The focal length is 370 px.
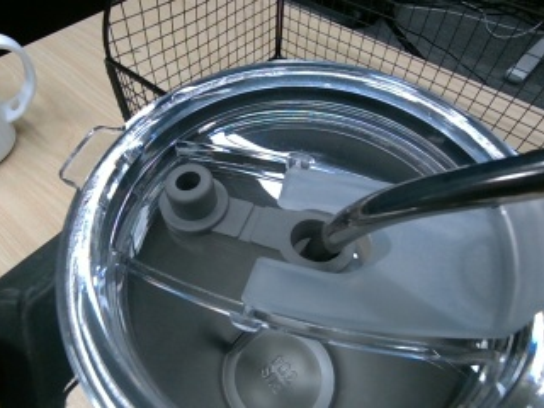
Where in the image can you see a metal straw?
[478, 182]

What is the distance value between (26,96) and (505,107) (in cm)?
47.8

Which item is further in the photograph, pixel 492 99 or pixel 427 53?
pixel 427 53

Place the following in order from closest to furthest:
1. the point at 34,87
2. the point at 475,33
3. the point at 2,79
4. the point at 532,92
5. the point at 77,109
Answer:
the point at 34,87
the point at 77,109
the point at 2,79
the point at 532,92
the point at 475,33

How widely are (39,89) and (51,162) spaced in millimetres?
117

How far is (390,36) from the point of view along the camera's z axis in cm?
163.1

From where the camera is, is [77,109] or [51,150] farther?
[77,109]

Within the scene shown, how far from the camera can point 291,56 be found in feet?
1.44

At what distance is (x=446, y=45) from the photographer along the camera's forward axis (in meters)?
1.62

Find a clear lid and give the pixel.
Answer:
(259, 281)

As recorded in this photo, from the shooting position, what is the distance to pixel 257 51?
443mm

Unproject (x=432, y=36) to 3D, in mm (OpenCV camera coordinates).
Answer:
(716, -749, 1662)

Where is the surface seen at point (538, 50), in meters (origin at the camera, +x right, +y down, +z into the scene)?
(1.126, -0.653, 1.588)

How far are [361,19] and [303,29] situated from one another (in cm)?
137.7

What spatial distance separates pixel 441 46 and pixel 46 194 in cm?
173.2

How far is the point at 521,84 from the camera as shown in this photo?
146.9cm

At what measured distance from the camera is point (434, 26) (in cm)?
171.8

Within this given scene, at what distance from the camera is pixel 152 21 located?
1.572 ft

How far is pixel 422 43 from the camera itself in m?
1.63
